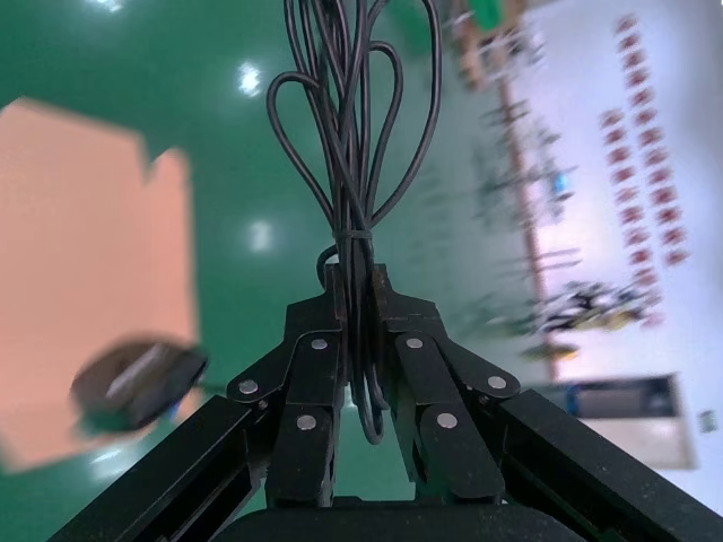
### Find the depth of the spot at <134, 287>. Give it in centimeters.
approx. 44.8 cm

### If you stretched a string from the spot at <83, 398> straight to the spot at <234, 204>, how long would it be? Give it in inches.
approx. 10.9 in

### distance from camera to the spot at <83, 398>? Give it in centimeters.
approx. 38.8 cm

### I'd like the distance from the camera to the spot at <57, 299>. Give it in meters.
approx. 0.383 m

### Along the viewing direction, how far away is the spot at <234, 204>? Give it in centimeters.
approx. 58.1 cm

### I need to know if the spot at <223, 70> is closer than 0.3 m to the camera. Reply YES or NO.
NO

